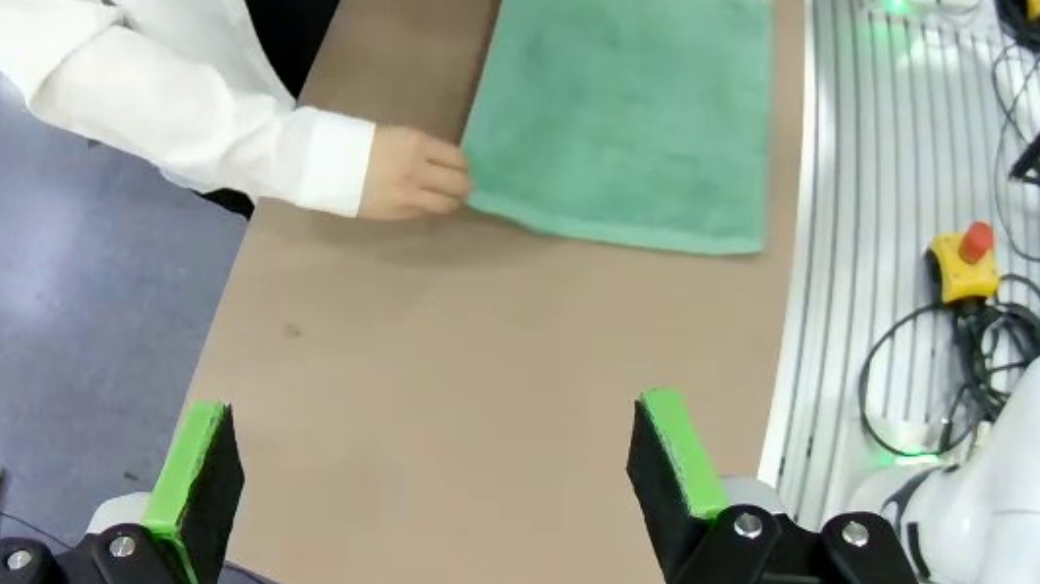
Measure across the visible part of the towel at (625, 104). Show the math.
True size ~ 33.1 cm
Edge pixels: (479, 84), (766, 125)
Size in the image = sqrt((766 - 479)**2 + (125 - 84)**2) = 290 px
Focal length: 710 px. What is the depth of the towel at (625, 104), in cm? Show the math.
Distance from the camera = focal length * true size / size in the image = 710 * 33.1 / 290 = 81.0 cm
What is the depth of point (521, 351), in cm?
68.8
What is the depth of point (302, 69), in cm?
95.1
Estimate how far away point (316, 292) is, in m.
0.766
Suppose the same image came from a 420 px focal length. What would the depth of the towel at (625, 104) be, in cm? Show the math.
Distance from the camera = focal length * true size / size in the image = 420 * 33.1 / 290 = 47.9 cm
